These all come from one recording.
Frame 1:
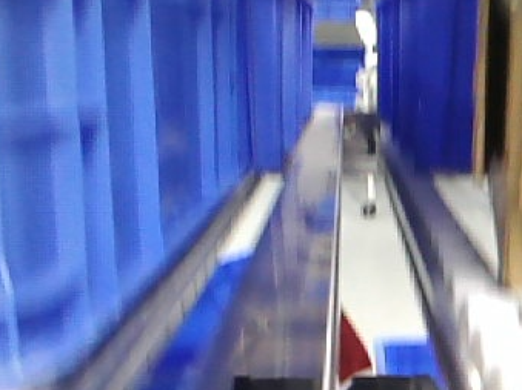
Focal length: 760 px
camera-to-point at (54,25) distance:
27 cm
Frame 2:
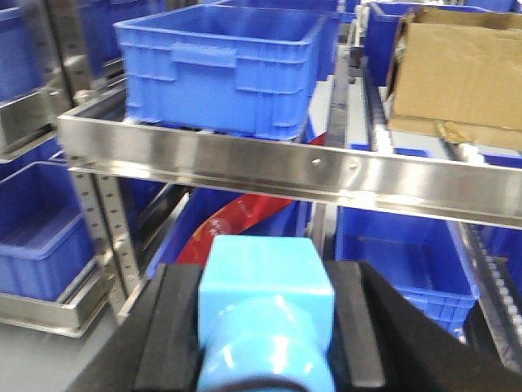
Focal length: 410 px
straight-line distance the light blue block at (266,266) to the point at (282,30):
102 cm
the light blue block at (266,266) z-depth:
10 cm
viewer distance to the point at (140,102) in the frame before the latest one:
35 cm
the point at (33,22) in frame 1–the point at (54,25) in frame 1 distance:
1 cm
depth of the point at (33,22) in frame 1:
26 cm
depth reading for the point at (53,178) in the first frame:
27 cm
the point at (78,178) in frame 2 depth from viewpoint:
89 cm
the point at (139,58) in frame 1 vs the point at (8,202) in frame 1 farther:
the point at (139,58) in frame 1
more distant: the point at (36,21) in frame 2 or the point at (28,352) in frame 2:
the point at (28,352) in frame 2
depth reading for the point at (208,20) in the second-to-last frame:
50 cm
